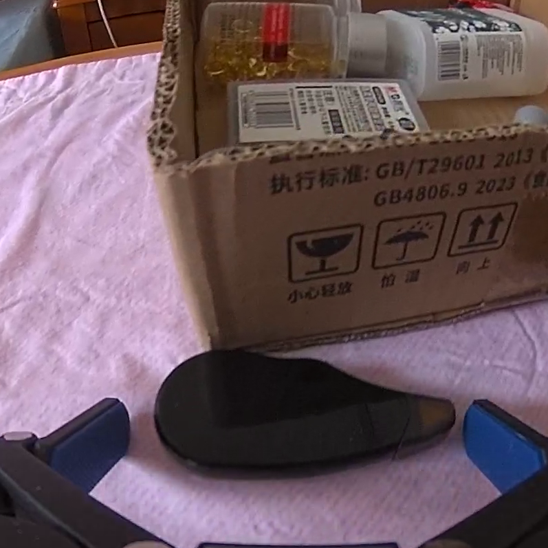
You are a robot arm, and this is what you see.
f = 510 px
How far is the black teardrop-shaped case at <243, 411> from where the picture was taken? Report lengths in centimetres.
Roughly 14.3 cm

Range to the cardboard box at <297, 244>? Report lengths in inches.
Roughly 5.3 in

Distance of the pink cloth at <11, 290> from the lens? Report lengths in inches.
Roughly 7.3 in

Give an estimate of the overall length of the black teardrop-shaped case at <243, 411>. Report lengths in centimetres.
Roughly 8.7 cm

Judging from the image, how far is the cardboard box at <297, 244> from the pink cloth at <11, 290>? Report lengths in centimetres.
Roughly 12.8 cm

